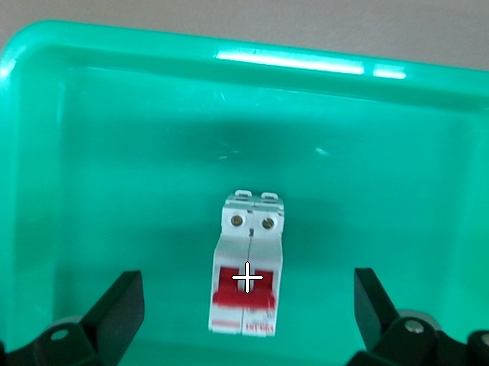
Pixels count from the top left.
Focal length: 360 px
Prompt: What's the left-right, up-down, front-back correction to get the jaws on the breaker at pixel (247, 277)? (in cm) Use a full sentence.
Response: The hand-frame displacement from the fingertips to the breaker at pixel (247, 277) is 0.2 centimeters left, 1.1 centimeters down and 2.0 centimeters forward.

